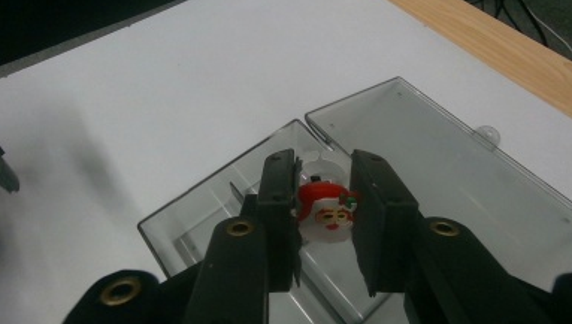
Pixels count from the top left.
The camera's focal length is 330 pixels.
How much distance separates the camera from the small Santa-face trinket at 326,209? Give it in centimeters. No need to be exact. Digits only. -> 9
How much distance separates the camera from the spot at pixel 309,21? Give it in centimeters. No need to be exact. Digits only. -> 35
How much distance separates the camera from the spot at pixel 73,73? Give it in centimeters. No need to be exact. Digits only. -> 32
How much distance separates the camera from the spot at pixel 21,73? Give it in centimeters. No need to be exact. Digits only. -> 32
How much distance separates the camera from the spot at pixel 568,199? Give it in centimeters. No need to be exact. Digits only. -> 24
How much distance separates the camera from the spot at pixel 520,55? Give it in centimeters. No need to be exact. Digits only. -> 34
